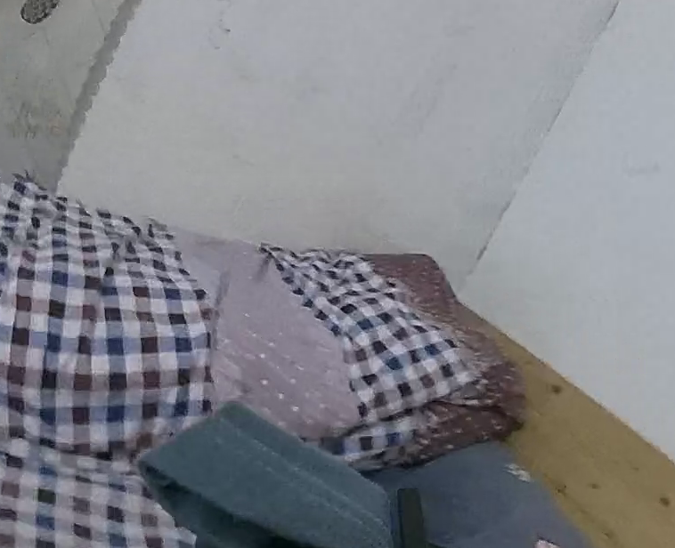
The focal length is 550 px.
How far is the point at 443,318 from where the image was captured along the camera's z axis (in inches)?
42.31

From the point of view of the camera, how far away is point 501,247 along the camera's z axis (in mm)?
1428

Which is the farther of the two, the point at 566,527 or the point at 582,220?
the point at 582,220

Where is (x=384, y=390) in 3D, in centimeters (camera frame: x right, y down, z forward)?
(7.6, 19.2, 87.3)

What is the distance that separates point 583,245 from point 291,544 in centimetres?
129.0

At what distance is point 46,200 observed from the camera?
0.877 metres

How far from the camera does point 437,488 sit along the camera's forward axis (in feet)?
3.007

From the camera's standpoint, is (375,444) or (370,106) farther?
(370,106)

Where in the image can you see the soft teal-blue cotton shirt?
(265, 487)

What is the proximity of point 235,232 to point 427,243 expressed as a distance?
508 millimetres

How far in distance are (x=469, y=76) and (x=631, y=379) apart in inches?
32.19

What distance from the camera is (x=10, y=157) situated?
3.017 ft

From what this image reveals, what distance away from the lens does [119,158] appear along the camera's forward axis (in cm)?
102.3

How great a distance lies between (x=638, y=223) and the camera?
3.654 ft

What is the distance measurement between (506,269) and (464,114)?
1.383 ft

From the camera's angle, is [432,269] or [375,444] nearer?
[375,444]

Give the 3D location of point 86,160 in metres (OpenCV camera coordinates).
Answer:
(-0.501, -0.241, 0.995)

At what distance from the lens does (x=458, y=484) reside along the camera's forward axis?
919 mm
